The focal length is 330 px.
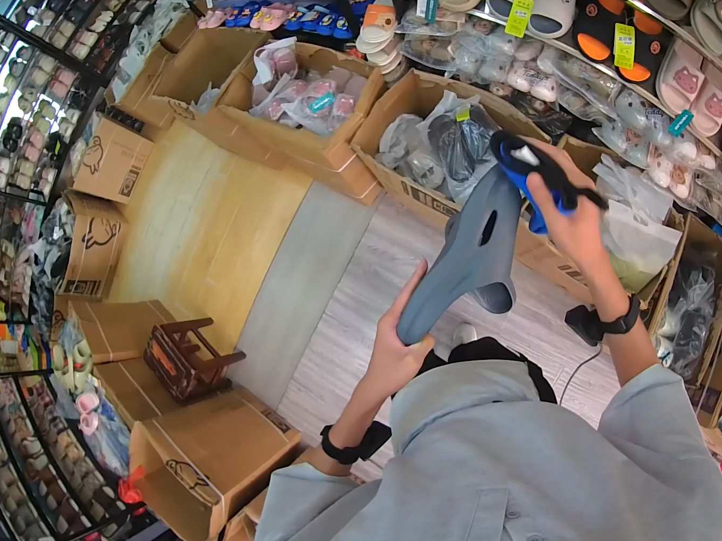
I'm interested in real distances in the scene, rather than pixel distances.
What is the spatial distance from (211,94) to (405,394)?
1.794 metres

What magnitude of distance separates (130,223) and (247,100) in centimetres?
180.5

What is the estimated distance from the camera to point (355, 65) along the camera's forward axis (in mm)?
1014

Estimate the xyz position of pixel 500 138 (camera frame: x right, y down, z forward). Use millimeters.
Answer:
(141, -138, 298)

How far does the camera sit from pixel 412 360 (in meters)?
0.359

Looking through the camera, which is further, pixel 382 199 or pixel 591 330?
pixel 382 199

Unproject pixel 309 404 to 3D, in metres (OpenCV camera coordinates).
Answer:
(-0.291, 0.721, 1.665)

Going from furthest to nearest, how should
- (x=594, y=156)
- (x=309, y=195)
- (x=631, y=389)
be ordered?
(x=309, y=195) > (x=594, y=156) > (x=631, y=389)

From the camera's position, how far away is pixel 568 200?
27.3 centimetres

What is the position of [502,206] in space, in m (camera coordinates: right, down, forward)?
(0.155, -0.071, 0.334)

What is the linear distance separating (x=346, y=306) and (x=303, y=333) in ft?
0.953

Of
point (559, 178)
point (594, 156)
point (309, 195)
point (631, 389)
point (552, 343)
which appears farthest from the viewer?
point (309, 195)

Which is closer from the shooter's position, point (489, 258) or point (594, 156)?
point (489, 258)

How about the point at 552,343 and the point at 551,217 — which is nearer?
the point at 551,217

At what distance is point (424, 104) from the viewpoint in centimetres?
122.7

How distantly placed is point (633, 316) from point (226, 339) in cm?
199.1

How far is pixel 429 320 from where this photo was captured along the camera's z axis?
14.06 inches

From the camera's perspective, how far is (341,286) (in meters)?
1.699

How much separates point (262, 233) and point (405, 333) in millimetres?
1652

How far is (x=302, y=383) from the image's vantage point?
172.7cm

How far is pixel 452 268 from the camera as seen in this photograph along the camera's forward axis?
0.347 m

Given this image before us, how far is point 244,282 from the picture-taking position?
187.2 cm

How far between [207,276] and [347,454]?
5.915 ft
